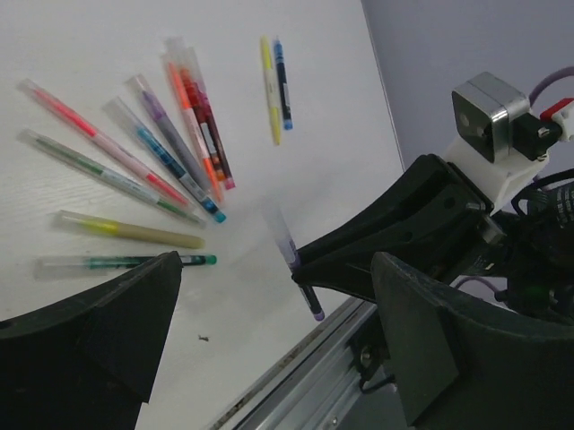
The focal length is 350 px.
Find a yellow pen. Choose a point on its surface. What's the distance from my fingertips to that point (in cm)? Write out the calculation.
Where the fingertips would meet: at (275, 258), depth: about 14.9 cm
Yellow pen: at (270, 75), depth: about 42.4 cm
Forward = object depth - fingertip depth = 42.4 - 14.9 = 27.5 cm
Right of the fingertips: about -1.7 cm
Down from the fingertips: about -19.1 cm
Straight-line distance = sqrt(forward^2 + right^2 + down^2) = sqrt(27.5^2 + (-1.7)^2 + (-19.1)^2) = 33.5 cm
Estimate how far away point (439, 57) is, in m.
0.661
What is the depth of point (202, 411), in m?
0.307
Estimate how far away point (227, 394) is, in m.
0.330
